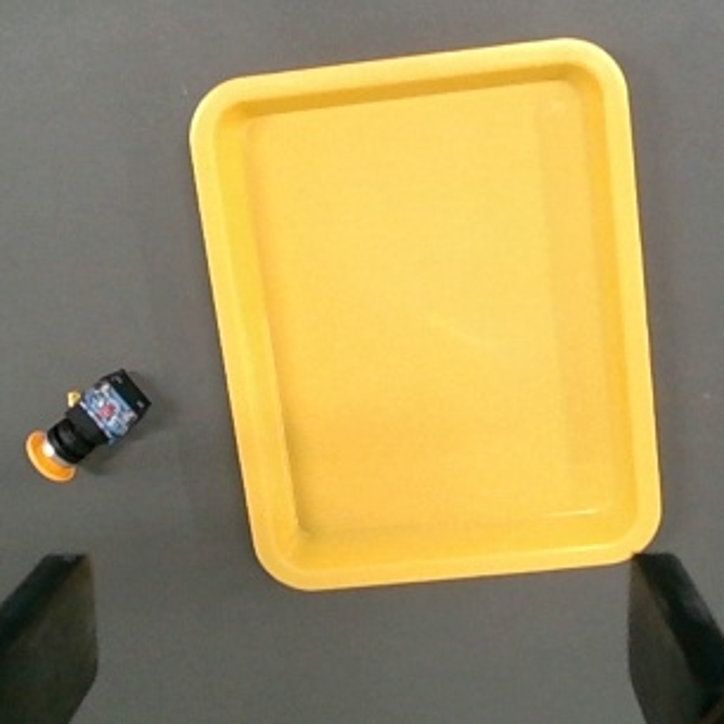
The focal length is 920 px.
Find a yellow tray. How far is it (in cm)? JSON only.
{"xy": [422, 223], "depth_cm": 58.8}
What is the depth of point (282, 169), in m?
0.587
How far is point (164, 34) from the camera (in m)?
0.581
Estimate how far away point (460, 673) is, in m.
0.639
